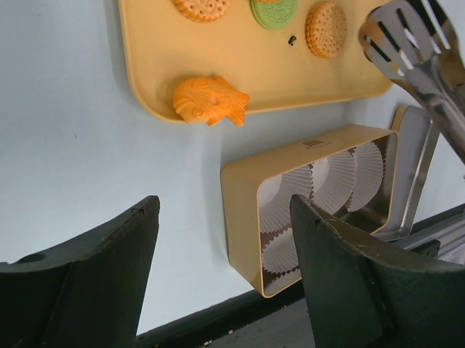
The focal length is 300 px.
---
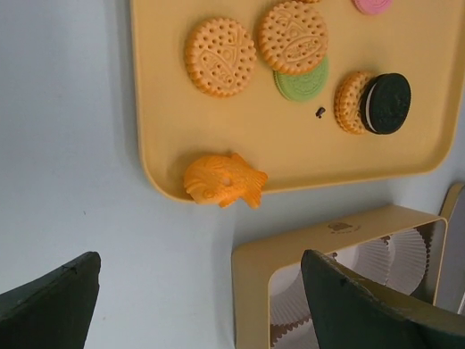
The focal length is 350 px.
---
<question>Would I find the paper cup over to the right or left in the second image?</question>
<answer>Right.</answer>
